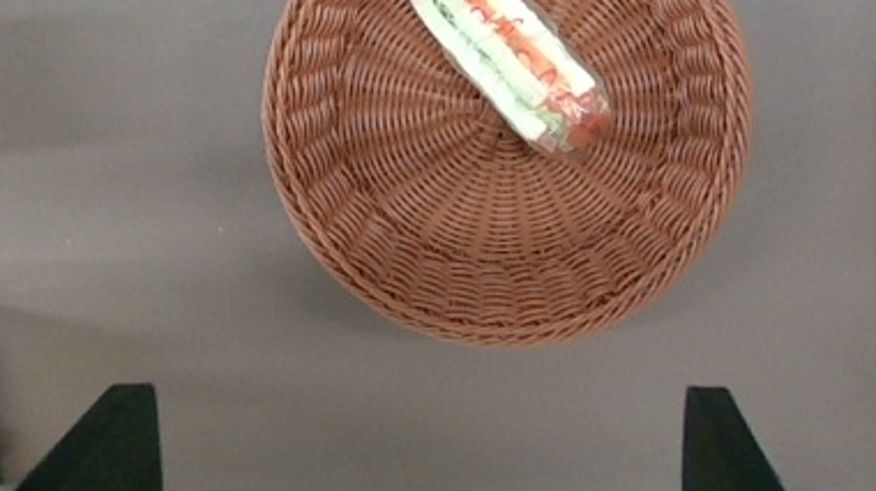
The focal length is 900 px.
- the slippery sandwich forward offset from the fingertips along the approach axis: 0.332 metres
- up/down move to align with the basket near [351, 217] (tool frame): down: 0.083 metres
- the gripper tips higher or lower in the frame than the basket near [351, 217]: lower
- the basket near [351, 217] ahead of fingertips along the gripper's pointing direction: 0.404 metres
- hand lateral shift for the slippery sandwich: right: 0.022 metres
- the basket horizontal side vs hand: left
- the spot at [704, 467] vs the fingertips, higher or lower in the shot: lower
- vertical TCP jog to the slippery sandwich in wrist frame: up: 0.034 metres
